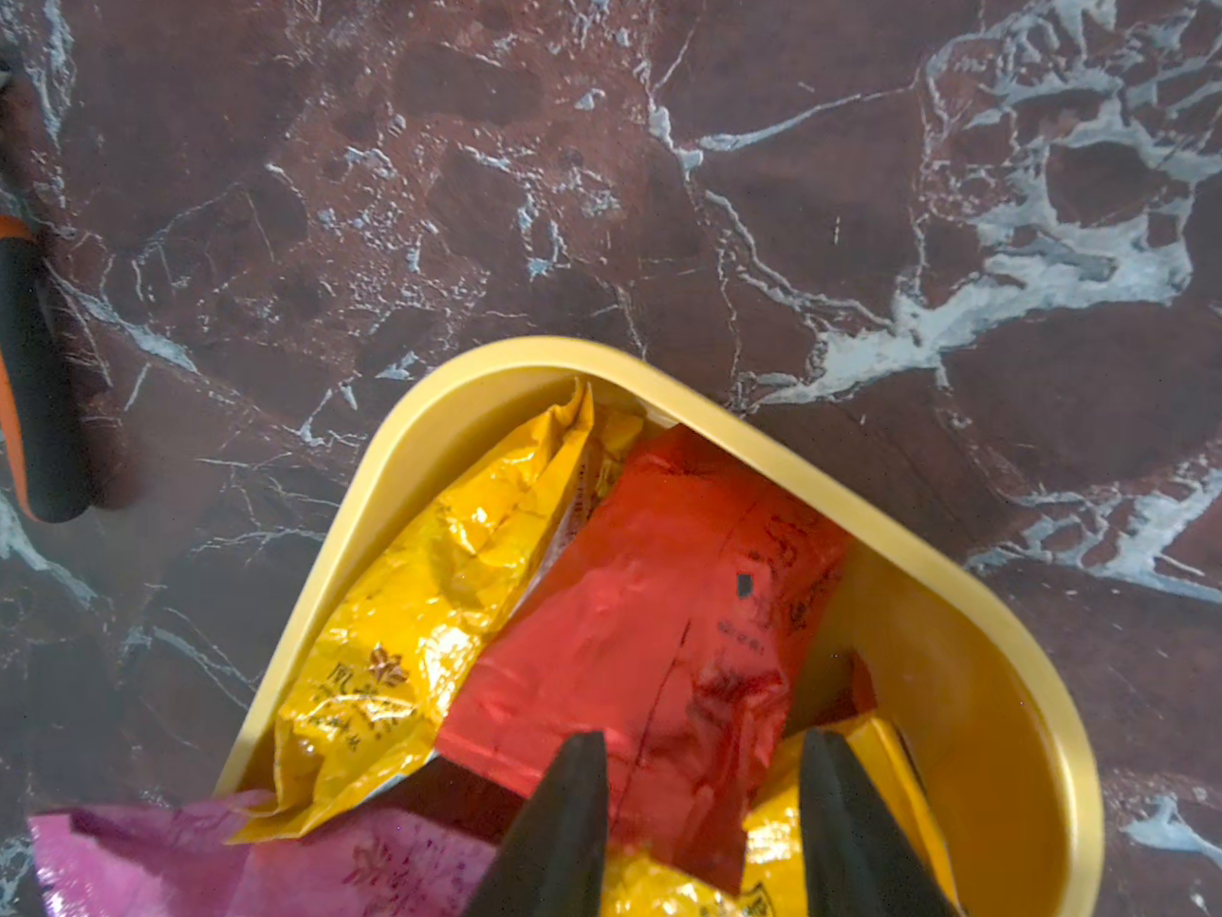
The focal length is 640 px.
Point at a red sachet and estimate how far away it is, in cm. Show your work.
Location: (655, 643)
Edge pixels: (542, 581), (789, 701)
Apparent size = √((789 - 542)² + (701 - 581)²) = 275 px
Real size ≈ 5.0 cm
Depth = focal length × real size / apparent size = 640 × 5.0 / 275 = 11.6 cm
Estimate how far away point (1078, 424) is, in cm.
16.7
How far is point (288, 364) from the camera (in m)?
0.228
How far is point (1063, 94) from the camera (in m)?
0.165
